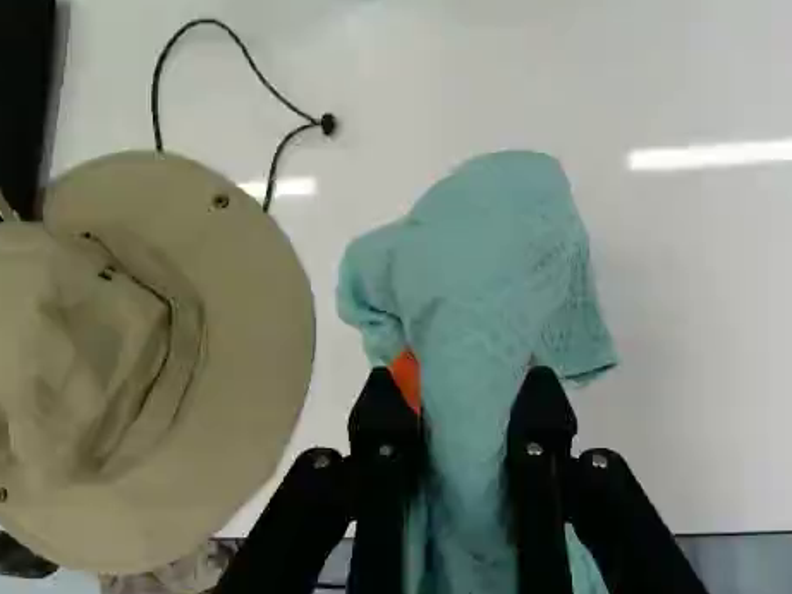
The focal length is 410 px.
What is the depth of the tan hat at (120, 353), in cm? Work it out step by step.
True size ≈ 25.3 cm
Endpoints: (10, 218), (243, 504)
Size in pixels = √((243 - 10)² + (504 - 218)²) = 369 px
Depth = focal length × true size / size in pixels = 410 × 25.3 / 369 = 28.1 cm
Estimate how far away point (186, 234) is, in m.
0.334
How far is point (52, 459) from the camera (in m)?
0.244
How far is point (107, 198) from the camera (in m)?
0.349
